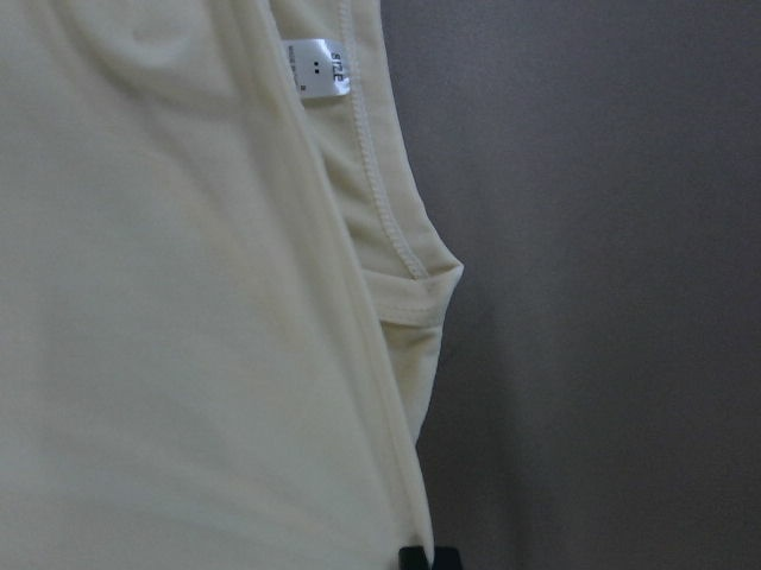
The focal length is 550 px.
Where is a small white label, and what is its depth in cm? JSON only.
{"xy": [318, 62], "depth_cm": 19.6}
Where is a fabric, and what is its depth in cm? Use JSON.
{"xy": [228, 272], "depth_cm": 18.3}
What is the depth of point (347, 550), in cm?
16.8
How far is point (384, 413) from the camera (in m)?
0.17
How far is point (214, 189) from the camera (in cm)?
18.8
